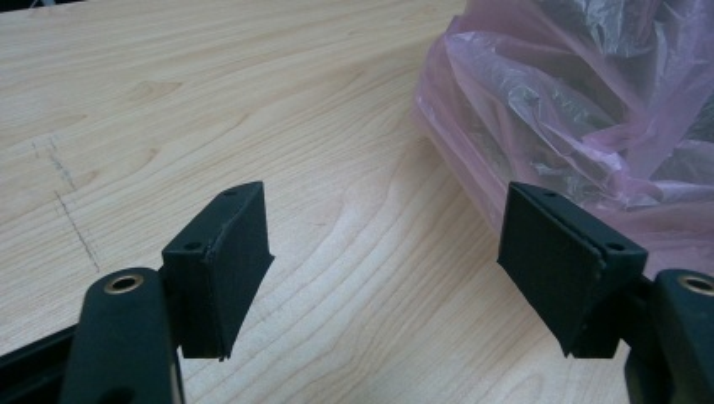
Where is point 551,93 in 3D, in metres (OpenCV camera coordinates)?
(0.094, -0.053, 0.176)

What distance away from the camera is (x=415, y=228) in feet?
0.664

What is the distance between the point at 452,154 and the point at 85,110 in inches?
9.36

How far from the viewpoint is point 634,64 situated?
0.152m

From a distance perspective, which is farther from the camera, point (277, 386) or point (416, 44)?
point (416, 44)

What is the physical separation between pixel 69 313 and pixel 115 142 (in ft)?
0.370

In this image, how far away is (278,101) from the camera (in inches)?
10.56

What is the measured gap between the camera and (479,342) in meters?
0.162

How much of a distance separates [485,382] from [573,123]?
0.123m

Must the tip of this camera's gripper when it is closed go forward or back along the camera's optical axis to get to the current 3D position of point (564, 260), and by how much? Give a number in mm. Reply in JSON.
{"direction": "back", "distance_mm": 34}

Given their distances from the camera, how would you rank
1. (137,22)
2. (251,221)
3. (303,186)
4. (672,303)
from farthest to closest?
1. (137,22)
2. (303,186)
3. (251,221)
4. (672,303)

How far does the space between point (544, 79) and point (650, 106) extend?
1.80 inches

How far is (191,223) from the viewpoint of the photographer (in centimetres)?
8.2

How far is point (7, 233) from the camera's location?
0.172 m

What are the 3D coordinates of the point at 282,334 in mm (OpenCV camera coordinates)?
(-32, 56, 155)

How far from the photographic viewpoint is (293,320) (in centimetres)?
16.0

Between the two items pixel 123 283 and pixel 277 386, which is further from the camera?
pixel 277 386

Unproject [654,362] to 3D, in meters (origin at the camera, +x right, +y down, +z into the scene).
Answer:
(0.053, 0.029, 0.065)

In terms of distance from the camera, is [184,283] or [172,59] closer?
[184,283]

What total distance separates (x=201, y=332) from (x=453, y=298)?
0.422ft

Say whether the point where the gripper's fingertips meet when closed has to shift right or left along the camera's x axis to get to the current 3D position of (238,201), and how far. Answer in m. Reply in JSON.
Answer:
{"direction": "left", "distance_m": 0.040}

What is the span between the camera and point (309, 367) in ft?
0.483

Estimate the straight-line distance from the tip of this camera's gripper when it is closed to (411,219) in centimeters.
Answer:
9.5

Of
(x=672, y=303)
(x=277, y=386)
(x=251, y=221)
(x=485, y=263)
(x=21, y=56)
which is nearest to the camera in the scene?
(x=672, y=303)

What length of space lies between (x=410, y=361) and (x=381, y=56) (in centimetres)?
27.2

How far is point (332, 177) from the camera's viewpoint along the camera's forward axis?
22.2cm

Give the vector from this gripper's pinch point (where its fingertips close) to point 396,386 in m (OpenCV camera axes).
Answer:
(0.006, 0.066, 0.033)
